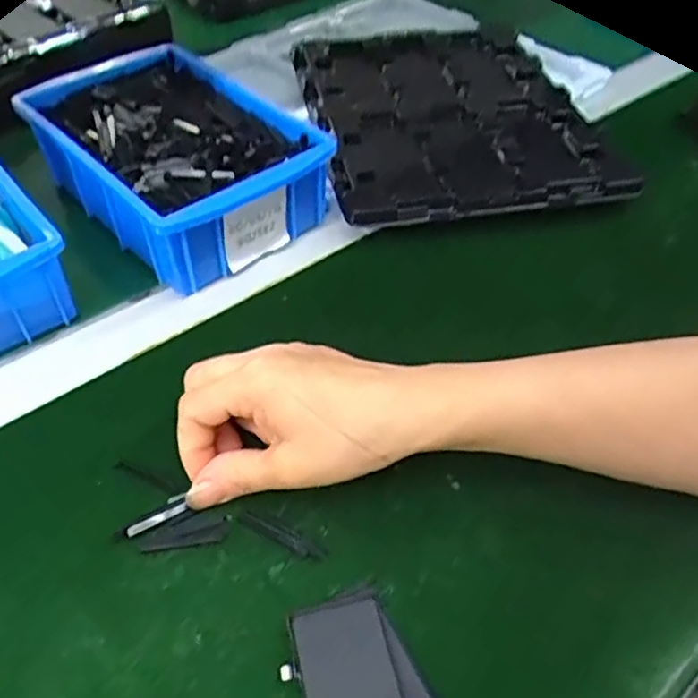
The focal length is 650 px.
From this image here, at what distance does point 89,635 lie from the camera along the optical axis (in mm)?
277

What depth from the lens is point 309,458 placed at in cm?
29.3

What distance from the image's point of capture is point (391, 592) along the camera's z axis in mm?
294

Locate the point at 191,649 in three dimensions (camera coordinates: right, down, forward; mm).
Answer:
(-66, 127, 276)

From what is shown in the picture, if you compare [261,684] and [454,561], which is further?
[454,561]

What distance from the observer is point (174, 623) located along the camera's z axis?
0.28m

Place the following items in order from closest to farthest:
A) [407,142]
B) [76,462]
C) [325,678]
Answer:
[325,678] → [76,462] → [407,142]

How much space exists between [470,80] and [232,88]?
0.26m

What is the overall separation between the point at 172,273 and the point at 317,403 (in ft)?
0.55

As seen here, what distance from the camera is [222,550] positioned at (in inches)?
11.91

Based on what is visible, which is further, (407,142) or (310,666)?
(407,142)

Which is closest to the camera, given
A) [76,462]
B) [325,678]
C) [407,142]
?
[325,678]

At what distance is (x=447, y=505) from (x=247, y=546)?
0.10 m

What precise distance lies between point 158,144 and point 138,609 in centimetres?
29.3

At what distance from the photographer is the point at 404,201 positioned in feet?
1.53

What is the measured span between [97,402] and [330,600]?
0.573ft

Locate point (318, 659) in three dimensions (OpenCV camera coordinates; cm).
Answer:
(-1.3, 12.7, 26.6)

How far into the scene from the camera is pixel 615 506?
1.043 ft

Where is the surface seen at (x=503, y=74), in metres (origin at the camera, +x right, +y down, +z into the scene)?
(0.149, -0.265, 0.631)

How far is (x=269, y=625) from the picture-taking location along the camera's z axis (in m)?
0.28

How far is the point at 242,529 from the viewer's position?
0.31m

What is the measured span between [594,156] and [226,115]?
0.30 metres

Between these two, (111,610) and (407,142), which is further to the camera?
(407,142)
